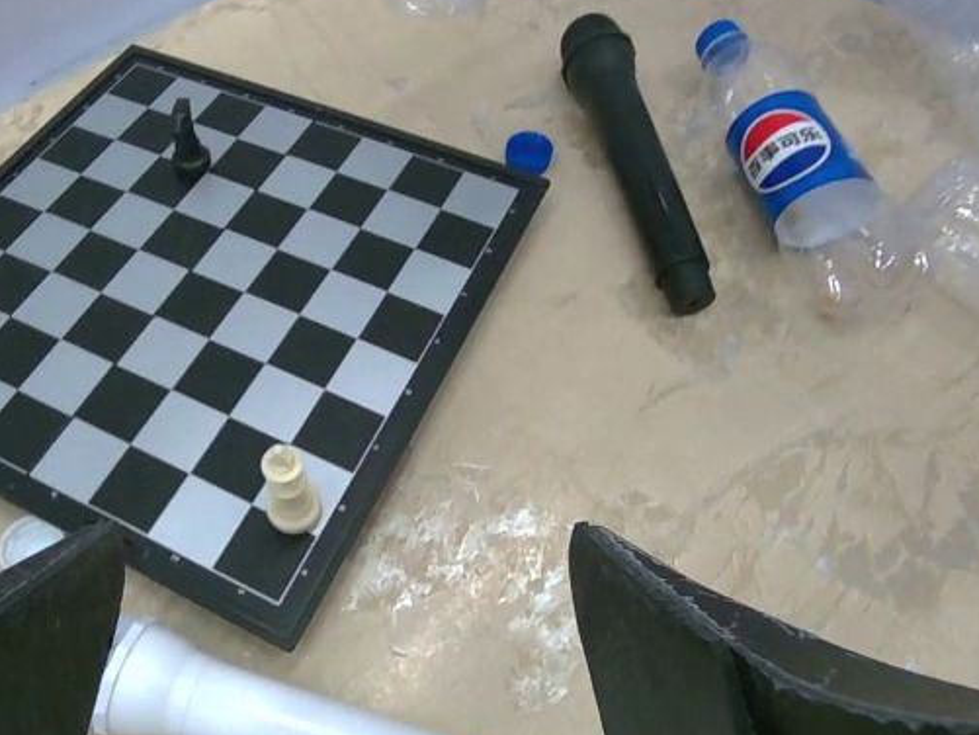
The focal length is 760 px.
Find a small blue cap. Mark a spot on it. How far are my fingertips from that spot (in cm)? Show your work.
Where the fingertips would meet: pixel (343, 540), depth ≈ 14.8 cm
Small blue cap: pixel (526, 153), depth ≈ 49.0 cm
Ahead = object depth − fingertip depth = 49.0 − 14.8 = 34.2 cm
Right of the fingertips ≈ 9.9 cm
Down from the fingertips ≈ -19.3 cm
Total distance = √(ahead² + right² + down²) = √(34.2² + 9.9² + (-19.3)²) = 40.5 cm
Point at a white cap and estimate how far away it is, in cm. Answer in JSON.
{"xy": [24, 536], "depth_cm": 35.9}
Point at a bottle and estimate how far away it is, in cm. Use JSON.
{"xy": [839, 227], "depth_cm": 42.3}
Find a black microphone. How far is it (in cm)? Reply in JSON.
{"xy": [596, 51], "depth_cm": 49.6}
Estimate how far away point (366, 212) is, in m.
0.45
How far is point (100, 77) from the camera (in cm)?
52.1
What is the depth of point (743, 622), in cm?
9.4
